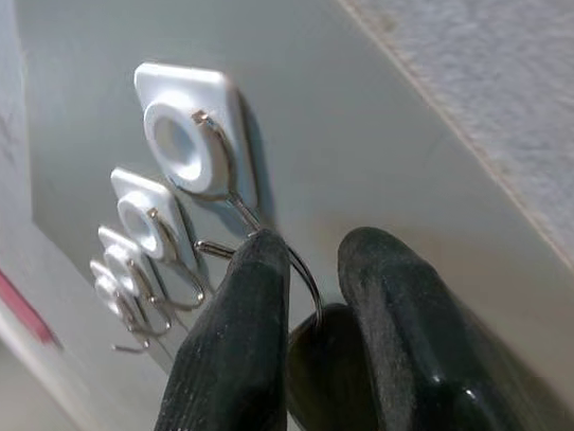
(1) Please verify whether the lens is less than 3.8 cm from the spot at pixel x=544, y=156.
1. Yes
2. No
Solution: 2. No
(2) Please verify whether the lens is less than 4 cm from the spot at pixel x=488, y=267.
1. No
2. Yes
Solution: 1. No
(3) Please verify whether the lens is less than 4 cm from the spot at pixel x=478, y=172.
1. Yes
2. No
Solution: 2. No
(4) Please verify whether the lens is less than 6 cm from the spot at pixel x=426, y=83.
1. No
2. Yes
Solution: 1. No
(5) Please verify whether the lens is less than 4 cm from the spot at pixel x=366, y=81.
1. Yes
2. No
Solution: 2. No
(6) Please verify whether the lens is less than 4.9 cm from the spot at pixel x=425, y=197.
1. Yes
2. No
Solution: 2. No
